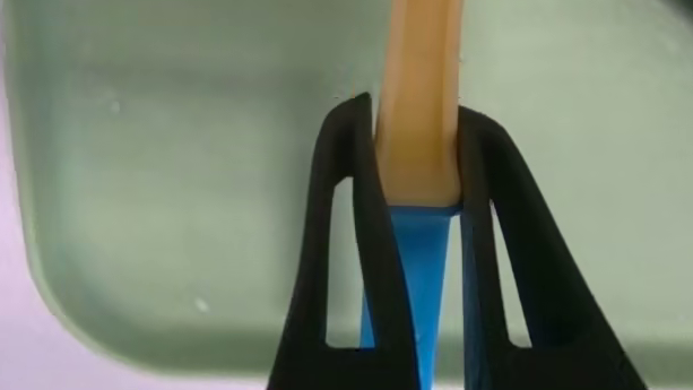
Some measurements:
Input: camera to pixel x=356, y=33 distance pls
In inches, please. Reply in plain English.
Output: In camera coordinates, pixel x=356, y=33 has a depth of 6.2 inches.
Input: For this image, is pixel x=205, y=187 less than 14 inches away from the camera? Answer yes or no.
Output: yes
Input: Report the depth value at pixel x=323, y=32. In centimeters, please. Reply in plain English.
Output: The depth of pixel x=323, y=32 is 15.8 centimeters.
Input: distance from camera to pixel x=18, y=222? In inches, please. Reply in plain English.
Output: The range from the camera to pixel x=18, y=222 is 7.0 inches.
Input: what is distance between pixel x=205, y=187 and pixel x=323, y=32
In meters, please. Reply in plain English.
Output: A string stretched from pixel x=205, y=187 to pixel x=323, y=32 would measure 0.046 meters.
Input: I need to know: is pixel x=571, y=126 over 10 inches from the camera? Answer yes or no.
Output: no
